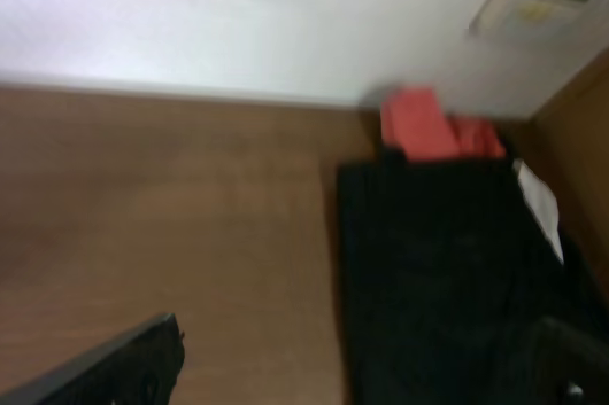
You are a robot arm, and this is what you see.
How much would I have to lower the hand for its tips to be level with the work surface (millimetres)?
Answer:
243 mm.
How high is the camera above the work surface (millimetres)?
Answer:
336 mm.
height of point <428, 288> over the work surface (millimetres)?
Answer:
20 mm.
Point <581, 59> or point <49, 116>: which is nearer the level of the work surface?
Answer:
Point <49, 116>.
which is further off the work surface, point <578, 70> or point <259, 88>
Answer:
Point <578, 70>.
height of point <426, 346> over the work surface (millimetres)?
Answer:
18 mm.
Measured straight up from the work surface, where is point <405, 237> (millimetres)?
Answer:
24 mm.
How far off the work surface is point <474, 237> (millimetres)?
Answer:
29 mm.
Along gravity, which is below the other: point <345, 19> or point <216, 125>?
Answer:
Point <216, 125>.
